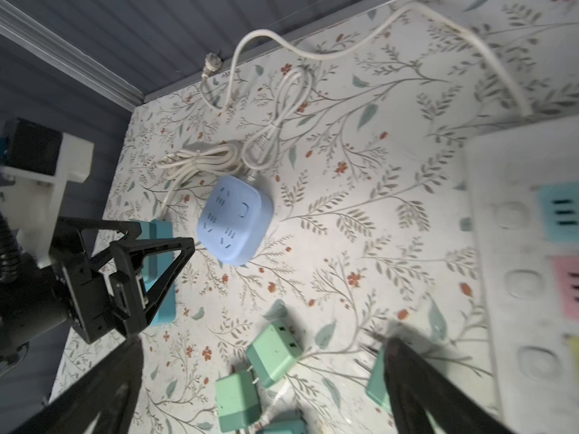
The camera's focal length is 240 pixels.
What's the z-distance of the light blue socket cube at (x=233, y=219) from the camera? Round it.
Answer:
Approximately 0.31 meters
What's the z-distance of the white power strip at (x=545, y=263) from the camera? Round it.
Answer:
Approximately 0.17 meters
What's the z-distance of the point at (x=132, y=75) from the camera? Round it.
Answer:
Approximately 0.57 meters
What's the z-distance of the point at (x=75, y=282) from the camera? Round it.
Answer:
Approximately 0.15 meters
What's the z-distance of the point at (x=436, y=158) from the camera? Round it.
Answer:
Approximately 0.24 meters
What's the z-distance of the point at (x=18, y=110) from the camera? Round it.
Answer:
Approximately 0.45 meters
